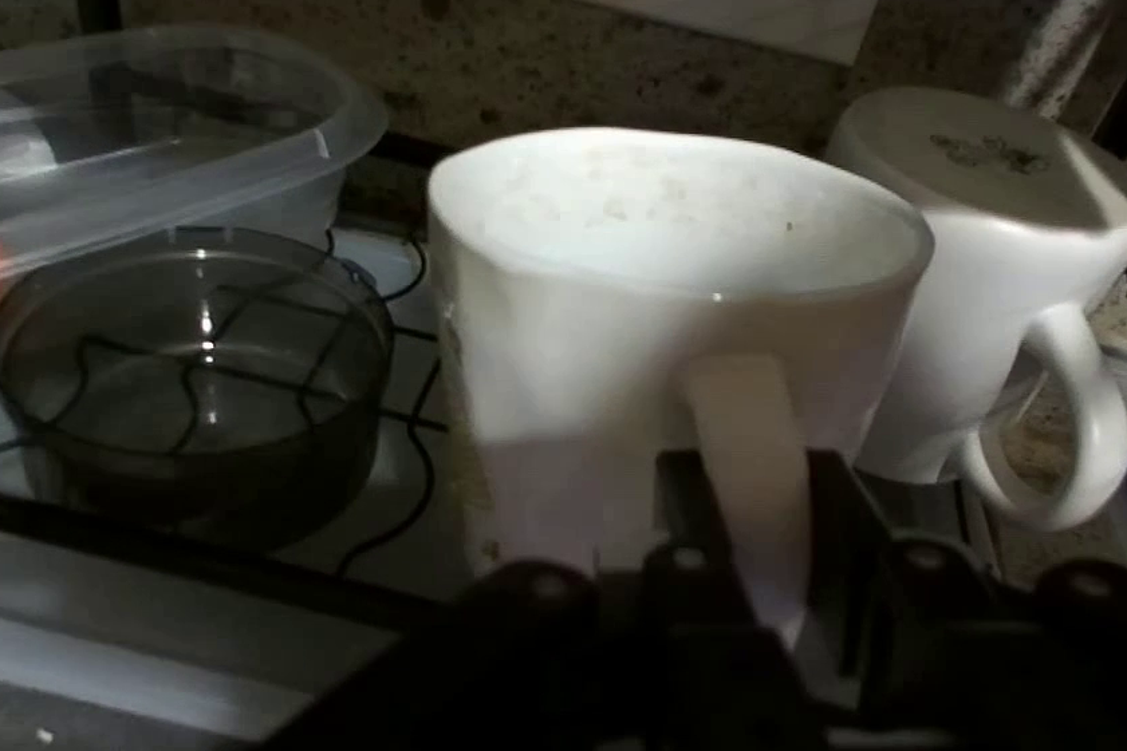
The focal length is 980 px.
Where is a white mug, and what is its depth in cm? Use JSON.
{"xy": [1033, 206], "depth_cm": 27.9}
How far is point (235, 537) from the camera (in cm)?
25.5
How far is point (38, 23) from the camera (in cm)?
42.7
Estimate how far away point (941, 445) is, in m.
0.320
